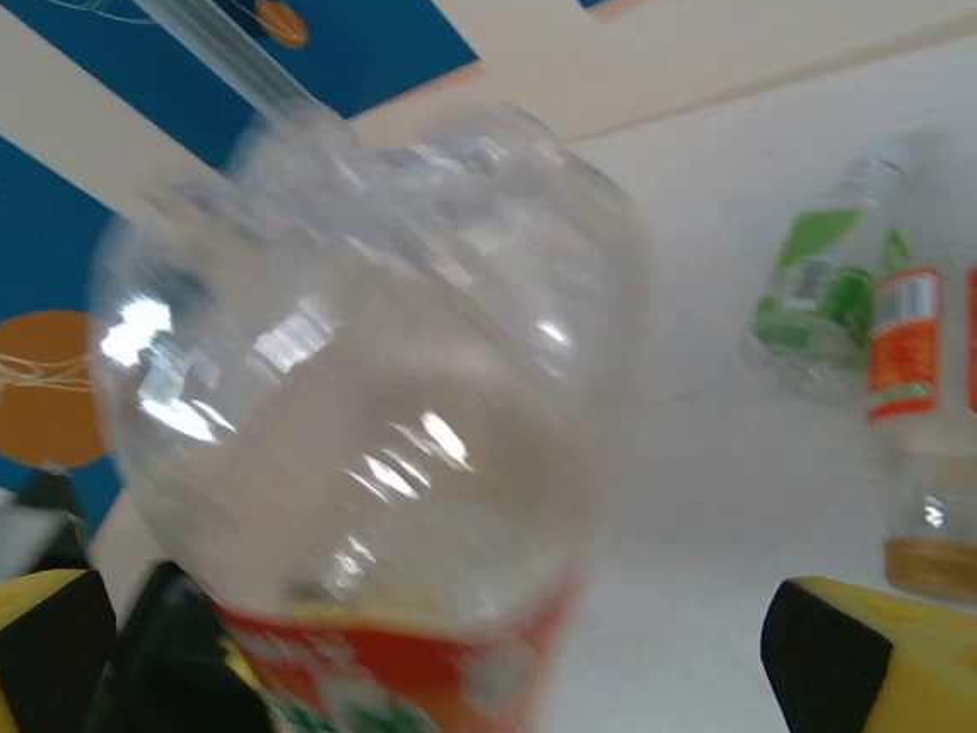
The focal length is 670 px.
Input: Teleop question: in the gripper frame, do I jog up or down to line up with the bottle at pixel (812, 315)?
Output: Down
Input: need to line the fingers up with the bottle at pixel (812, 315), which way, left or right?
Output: Right
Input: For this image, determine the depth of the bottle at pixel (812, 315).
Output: 36 centimeters
